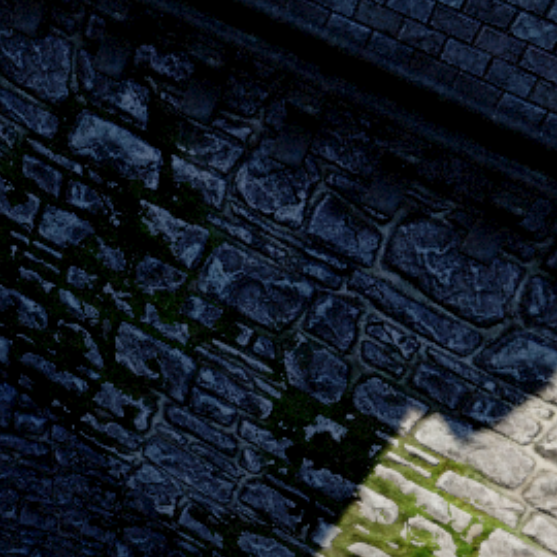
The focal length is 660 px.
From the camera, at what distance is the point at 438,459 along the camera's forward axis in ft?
24.3

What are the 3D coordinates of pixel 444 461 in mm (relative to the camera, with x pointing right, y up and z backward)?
(1853, -2035, -7384)

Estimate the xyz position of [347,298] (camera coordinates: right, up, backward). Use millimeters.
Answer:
(725, -204, -6919)

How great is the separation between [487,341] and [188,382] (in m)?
3.63

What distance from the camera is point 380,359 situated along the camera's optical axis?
710cm

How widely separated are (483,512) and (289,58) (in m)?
5.39

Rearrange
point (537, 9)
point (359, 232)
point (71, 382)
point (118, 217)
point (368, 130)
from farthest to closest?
point (71, 382), point (118, 217), point (359, 232), point (368, 130), point (537, 9)

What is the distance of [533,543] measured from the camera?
24.4 feet

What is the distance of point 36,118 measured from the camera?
728 centimetres

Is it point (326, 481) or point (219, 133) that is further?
point (326, 481)

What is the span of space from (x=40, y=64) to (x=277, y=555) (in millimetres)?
6808

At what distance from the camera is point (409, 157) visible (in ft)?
18.7

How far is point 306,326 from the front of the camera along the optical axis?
724cm

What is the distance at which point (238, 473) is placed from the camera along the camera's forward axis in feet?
28.1

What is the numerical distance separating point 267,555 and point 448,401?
12.3ft

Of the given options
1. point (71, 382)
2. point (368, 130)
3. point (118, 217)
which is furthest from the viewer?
point (71, 382)

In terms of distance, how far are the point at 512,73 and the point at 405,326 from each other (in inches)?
110

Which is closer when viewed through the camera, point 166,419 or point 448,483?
point 448,483

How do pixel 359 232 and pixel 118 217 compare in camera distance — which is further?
pixel 118 217

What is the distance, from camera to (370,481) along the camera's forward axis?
7868 mm

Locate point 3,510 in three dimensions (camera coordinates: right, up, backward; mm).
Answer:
(-4079, -3437, -9839)

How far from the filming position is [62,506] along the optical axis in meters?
9.75

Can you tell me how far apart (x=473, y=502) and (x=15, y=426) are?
20.2 ft
